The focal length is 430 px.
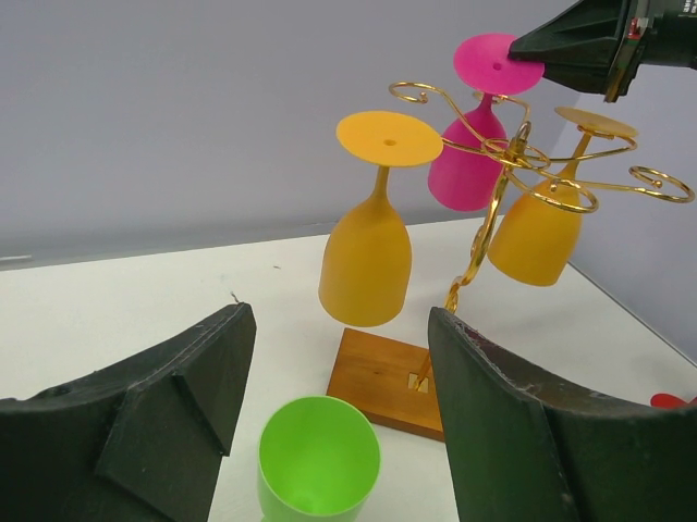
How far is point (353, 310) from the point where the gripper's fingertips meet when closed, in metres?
0.22

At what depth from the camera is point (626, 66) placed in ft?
1.10

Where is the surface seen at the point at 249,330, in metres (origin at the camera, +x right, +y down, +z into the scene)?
(-0.035, 0.022, 0.145)

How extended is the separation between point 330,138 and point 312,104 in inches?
2.73

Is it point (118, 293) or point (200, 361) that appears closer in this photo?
point (200, 361)

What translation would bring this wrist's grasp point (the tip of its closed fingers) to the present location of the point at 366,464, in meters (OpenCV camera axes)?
(0.014, 0.127, 0.154)

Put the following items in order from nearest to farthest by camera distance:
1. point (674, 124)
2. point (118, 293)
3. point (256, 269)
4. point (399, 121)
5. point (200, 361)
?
point (200, 361) < point (399, 121) < point (118, 293) < point (256, 269) < point (674, 124)

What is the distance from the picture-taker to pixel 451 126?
436 millimetres

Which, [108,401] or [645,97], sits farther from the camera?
[645,97]

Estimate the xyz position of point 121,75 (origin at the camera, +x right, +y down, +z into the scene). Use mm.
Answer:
(-284, -232, 516)

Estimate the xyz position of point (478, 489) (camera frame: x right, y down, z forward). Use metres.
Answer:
(0.026, 0.046, 0.086)

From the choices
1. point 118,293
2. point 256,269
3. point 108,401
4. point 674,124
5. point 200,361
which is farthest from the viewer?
point 674,124

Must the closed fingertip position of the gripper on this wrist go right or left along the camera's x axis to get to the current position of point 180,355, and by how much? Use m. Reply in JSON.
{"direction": "left", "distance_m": 0.034}

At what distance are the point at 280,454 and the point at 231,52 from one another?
0.49 meters

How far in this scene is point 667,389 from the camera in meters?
0.63

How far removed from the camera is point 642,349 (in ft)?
2.27

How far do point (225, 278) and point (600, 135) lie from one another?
504 millimetres

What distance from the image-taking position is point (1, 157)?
20.42 inches

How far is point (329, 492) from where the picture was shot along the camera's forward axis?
0.34 m

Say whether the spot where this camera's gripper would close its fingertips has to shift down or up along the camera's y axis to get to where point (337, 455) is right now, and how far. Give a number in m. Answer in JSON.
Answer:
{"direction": "down", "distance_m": 0.132}

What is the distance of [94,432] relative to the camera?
0.06m

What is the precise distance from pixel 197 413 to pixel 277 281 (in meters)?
0.56

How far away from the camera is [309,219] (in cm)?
79.5

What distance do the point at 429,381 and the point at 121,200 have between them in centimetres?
50.3

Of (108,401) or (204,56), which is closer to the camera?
(108,401)

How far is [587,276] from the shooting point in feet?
2.89

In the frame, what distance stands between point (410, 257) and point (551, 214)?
0.547ft
